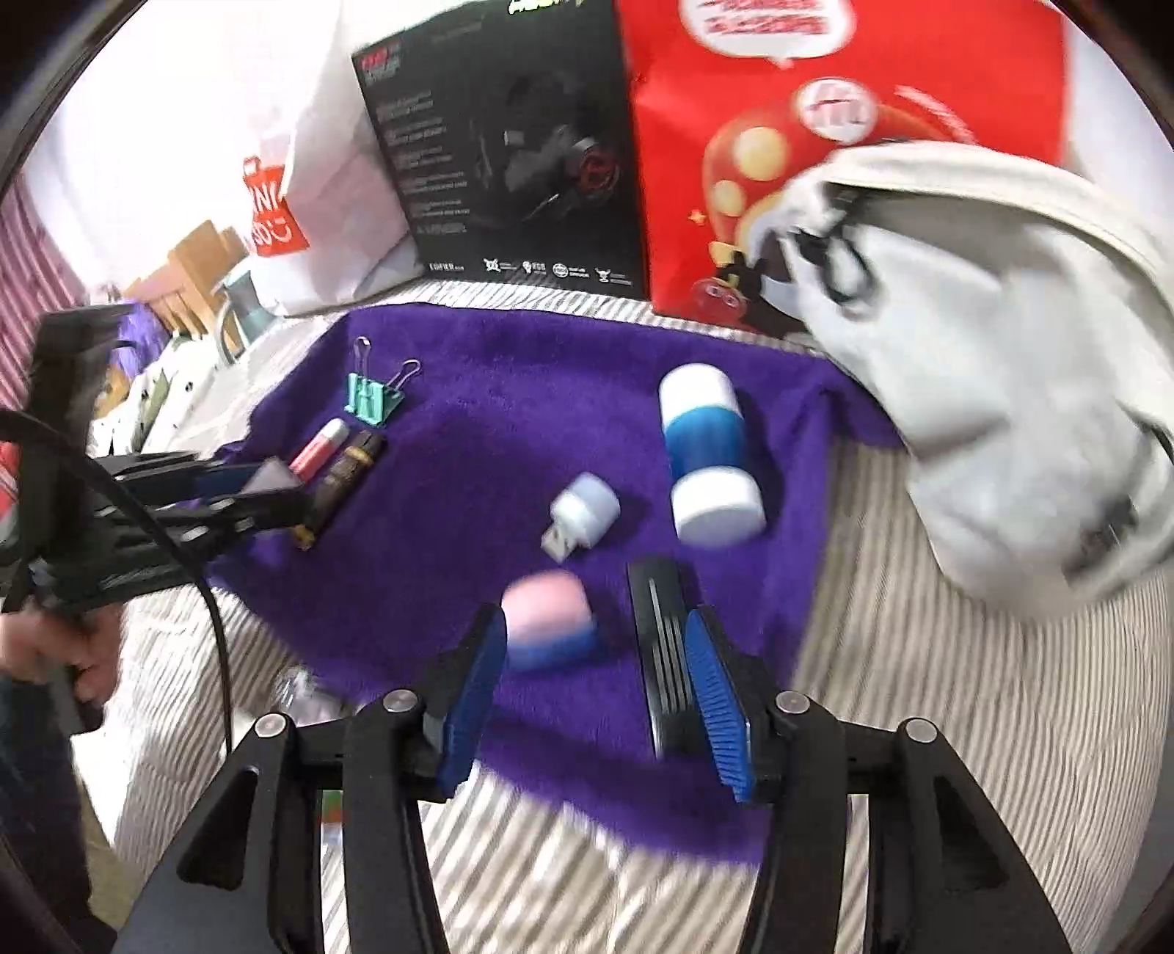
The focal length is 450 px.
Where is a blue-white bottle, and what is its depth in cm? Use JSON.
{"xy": [715, 494], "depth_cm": 16.2}
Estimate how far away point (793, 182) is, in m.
0.14
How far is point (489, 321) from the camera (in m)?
0.25
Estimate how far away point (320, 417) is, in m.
0.27
